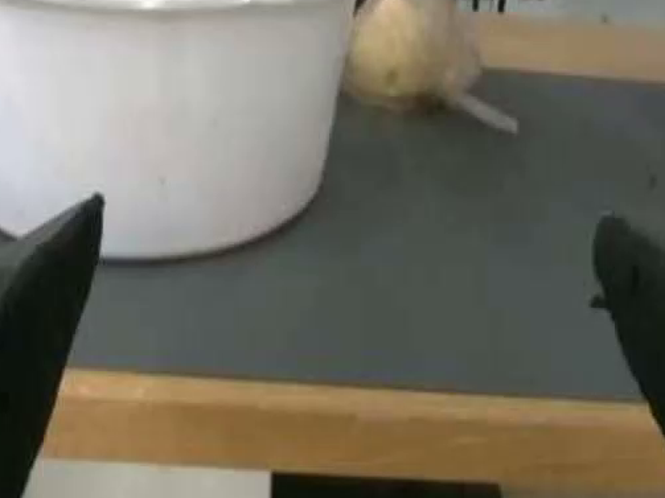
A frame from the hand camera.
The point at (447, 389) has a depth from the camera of 25.3 centimetres.
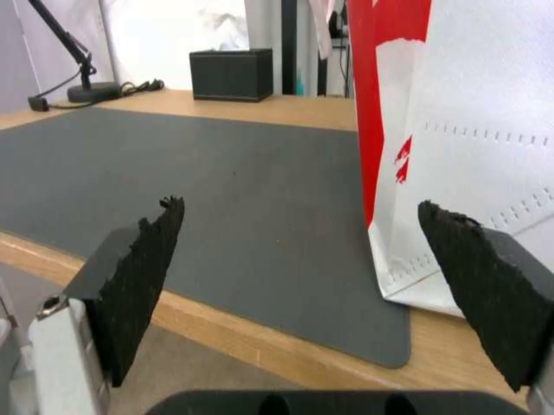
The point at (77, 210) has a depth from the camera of 36.3 centimetres.
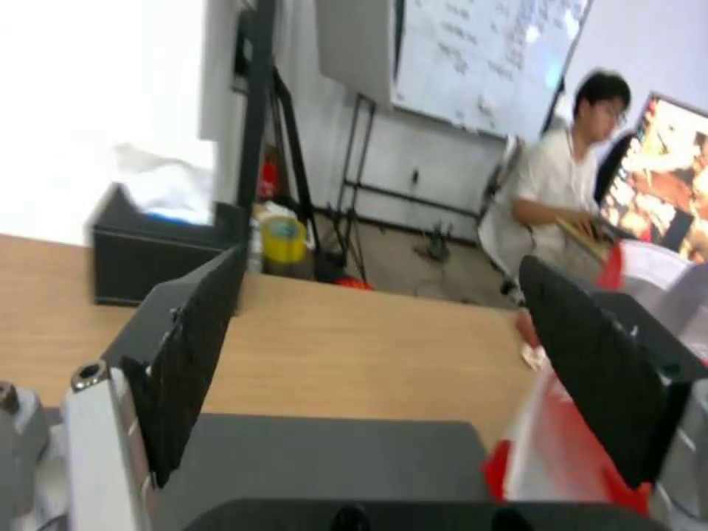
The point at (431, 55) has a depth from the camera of 258.7 centimetres.
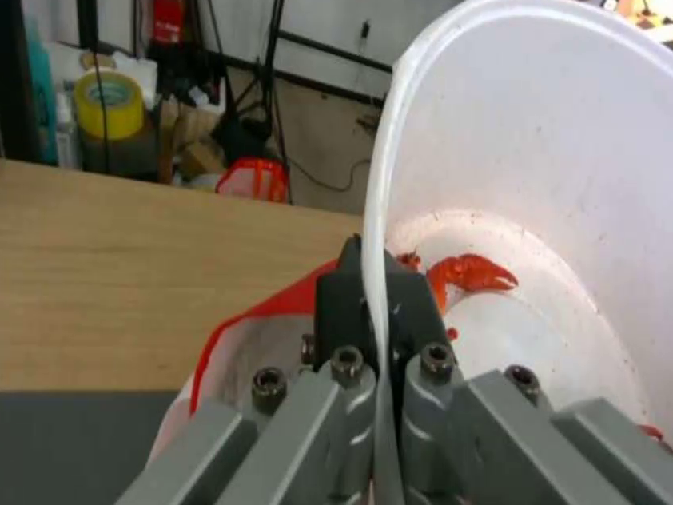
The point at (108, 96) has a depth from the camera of 79.3 centimetres.
